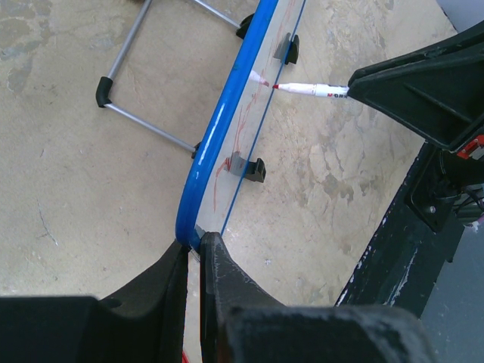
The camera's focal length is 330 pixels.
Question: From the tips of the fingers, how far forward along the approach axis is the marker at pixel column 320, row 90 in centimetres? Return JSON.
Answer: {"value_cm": 13.8}

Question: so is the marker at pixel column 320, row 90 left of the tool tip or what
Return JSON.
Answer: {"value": false}

